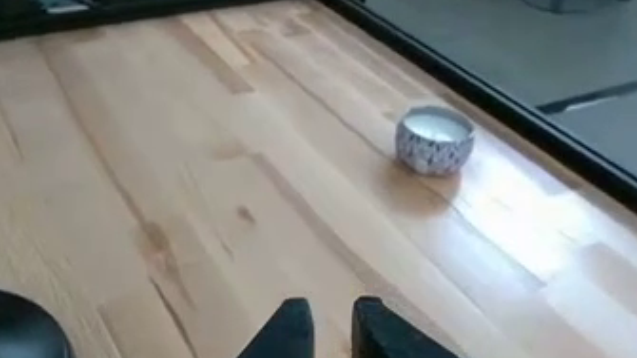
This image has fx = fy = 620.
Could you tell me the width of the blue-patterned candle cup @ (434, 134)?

For the blue-patterned candle cup @ (434, 134), the width is 6.1 cm.

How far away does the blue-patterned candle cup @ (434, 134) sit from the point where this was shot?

The distance between the lens and the blue-patterned candle cup @ (434, 134) is 49.2 cm.

